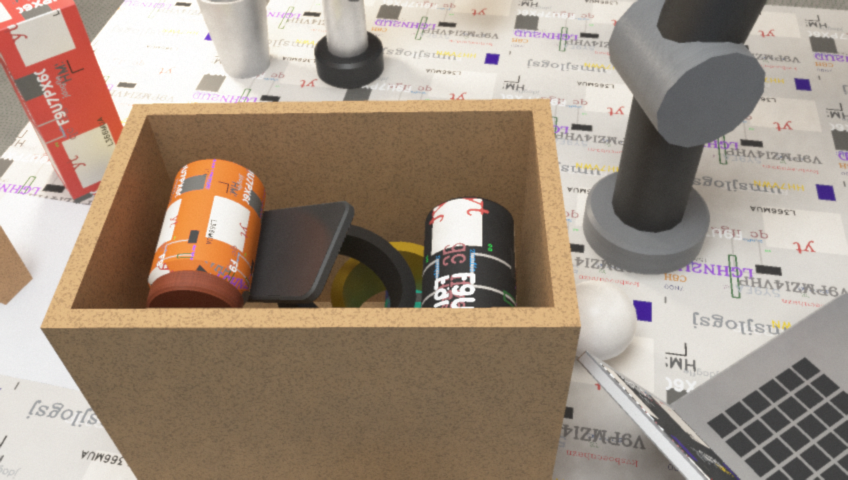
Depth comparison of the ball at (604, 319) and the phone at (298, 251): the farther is the ball.
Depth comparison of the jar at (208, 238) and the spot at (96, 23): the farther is the spot at (96, 23).
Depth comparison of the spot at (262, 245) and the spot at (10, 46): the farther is the spot at (10, 46).
